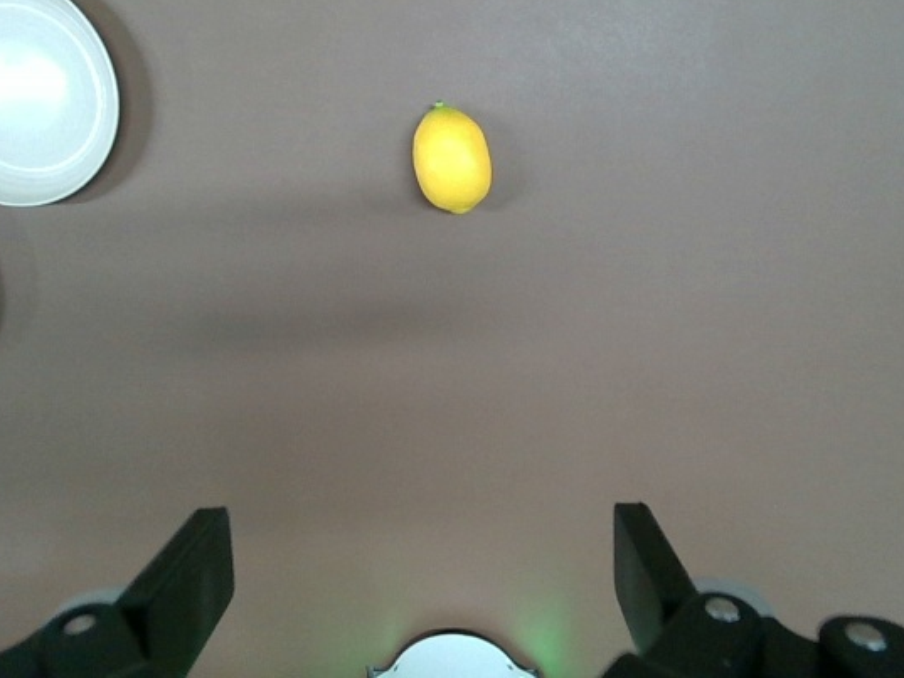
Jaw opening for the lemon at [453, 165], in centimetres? 6.2
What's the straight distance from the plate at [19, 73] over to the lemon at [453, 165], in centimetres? 39.4
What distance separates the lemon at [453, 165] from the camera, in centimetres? 51.7
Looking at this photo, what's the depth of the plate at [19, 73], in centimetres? 56.3
